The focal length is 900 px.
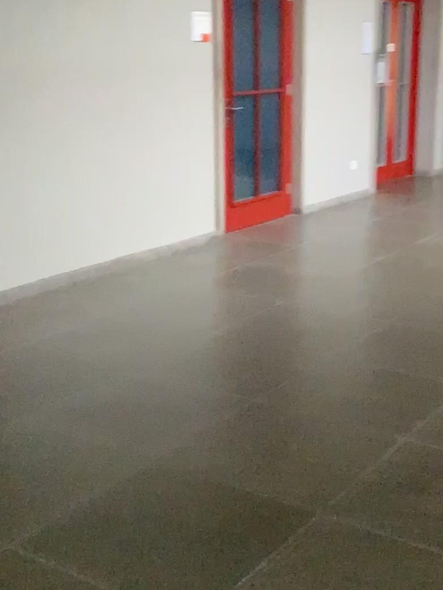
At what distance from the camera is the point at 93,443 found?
343cm

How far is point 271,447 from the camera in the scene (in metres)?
3.39

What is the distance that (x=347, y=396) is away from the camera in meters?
3.87

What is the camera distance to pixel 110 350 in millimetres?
4456

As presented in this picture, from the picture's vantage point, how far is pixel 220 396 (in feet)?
12.7

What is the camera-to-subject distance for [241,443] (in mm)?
3431

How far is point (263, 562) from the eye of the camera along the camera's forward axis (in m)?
2.64

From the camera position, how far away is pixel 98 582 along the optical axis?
2.54 metres
